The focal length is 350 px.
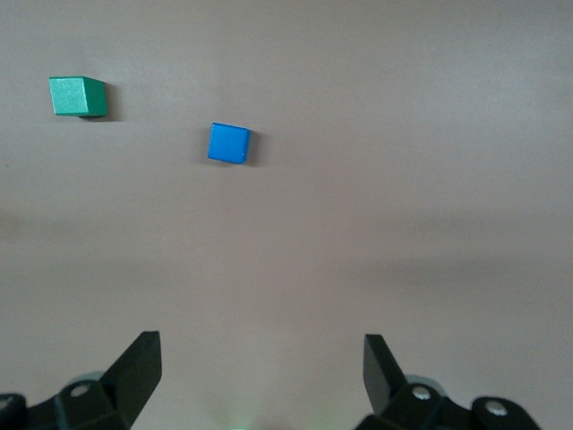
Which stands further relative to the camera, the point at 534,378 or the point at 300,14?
the point at 534,378

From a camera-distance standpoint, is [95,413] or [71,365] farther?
[71,365]

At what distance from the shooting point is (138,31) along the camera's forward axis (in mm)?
490

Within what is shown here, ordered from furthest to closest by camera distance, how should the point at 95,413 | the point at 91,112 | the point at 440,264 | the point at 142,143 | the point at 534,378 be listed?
the point at 534,378, the point at 440,264, the point at 142,143, the point at 91,112, the point at 95,413

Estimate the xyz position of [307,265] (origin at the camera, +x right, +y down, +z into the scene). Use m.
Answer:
(0.030, 0.080, 0.563)

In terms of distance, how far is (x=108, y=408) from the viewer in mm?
103

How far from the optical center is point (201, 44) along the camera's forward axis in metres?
0.492

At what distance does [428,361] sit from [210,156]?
0.500 metres

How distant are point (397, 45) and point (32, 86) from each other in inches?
21.13

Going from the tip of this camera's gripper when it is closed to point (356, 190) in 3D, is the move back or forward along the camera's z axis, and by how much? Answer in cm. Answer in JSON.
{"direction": "forward", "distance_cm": 37.1}

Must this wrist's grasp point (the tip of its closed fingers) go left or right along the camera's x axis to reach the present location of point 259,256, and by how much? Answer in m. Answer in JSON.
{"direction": "left", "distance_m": 0.037}

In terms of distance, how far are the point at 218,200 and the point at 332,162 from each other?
0.185 meters

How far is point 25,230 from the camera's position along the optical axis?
0.557m

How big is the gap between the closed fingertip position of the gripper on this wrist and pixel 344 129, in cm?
41.0

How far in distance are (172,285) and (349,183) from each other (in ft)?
1.095

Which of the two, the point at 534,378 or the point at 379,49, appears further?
the point at 534,378

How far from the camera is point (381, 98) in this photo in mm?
505

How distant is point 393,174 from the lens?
0.529m

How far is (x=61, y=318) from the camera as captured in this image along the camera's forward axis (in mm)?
591

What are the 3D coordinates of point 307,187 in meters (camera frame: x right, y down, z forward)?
(0.029, -0.044, 0.535)

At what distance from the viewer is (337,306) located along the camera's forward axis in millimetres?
578

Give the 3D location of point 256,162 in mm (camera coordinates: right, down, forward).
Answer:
(-49, -82, 528)

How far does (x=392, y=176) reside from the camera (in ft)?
1.737

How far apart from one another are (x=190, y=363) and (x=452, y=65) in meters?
0.636

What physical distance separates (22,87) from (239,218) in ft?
1.224

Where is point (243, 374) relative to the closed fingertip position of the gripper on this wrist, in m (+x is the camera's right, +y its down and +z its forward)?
(-0.070, 0.219, 0.446)

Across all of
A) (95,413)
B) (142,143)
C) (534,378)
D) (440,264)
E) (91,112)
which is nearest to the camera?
(95,413)
